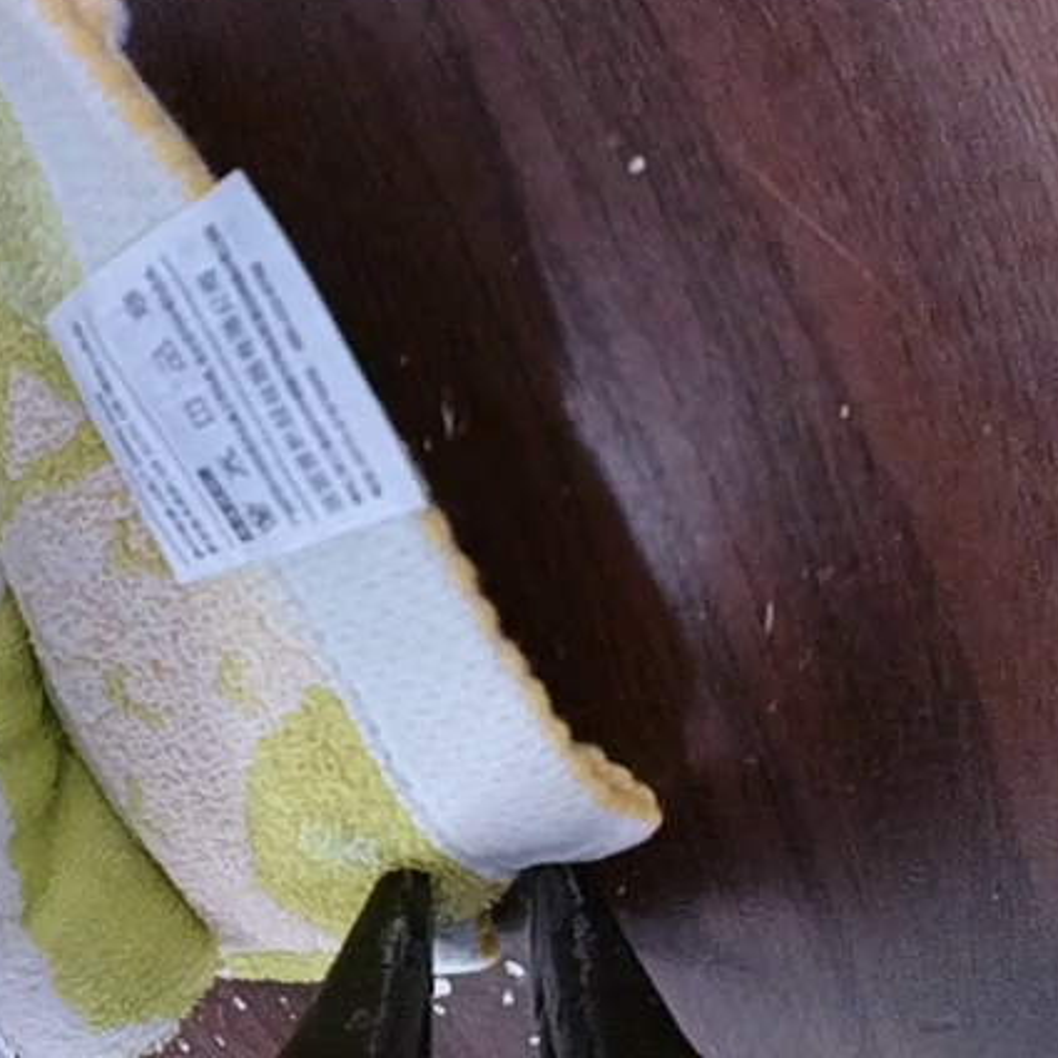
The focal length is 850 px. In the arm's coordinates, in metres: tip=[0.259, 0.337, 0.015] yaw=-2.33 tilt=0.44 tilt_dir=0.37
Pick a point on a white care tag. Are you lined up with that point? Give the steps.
White care tag: pixel (252, 441)
Where the gripper would land: (486, 907)
Gap right in the image ≈ -0.015 m
Gap up in the image ≈ 0.060 m
Image right, in the arm's axes = (cos(yaw), sin(yaw)) = (cos(-2.33), sin(-2.33)) = (-0.688, -0.725)
Image up, in the arm's axes = (-sin(yaw), cos(yaw)) = (0.725, -0.688)
Move = gap right × image right + gap up × image up = -0.015 × (-0.688, -0.725) + 0.060 × (0.725, -0.688) = (0.054, -0.030) m
Target = tip + move = (0.259, 0.337) + (0.054, -0.030) = (0.313, 0.307) m
Length of the move = √(0.054² + (-0.030)²) = 0.062 m
Lined up (within 0.02 m)? 0.062 ≥ 0.02, so no
